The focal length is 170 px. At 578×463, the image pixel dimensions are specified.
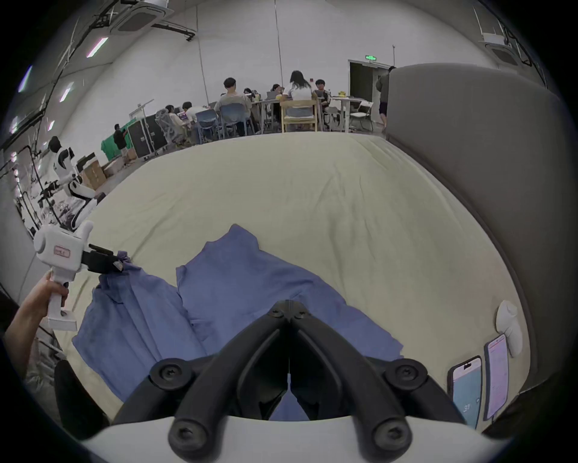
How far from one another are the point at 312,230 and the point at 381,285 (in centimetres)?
16.9

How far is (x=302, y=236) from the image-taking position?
0.330m

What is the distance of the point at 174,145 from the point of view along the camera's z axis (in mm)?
3027

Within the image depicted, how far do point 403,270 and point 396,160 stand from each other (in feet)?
1.944

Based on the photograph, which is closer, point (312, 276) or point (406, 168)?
point (312, 276)

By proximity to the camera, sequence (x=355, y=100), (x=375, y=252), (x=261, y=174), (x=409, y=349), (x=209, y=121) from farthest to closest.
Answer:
(x=209, y=121), (x=355, y=100), (x=261, y=174), (x=375, y=252), (x=409, y=349)

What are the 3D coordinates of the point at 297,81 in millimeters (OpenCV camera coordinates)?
(130, -2224, 1902)

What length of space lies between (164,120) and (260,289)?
3.973 metres

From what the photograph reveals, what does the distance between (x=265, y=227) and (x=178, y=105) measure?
7.218m

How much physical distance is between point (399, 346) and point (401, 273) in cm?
12.5

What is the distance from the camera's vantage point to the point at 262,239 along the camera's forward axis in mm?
332

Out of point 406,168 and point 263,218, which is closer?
point 263,218

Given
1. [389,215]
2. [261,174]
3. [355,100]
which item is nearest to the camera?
[389,215]

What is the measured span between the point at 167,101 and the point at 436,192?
777.3 centimetres

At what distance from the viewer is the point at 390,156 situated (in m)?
0.646

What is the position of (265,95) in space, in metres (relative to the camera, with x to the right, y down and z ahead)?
(-0.750, -4.309, 4.284)

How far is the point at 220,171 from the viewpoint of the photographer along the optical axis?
24.05 inches

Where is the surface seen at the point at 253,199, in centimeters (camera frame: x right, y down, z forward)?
(-9.4, -8.5, 44.0)

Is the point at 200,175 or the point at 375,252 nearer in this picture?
the point at 375,252

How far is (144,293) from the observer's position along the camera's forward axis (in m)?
0.237

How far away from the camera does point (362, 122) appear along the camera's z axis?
3.628 metres

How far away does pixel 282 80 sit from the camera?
3930 millimetres

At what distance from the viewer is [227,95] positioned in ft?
6.711
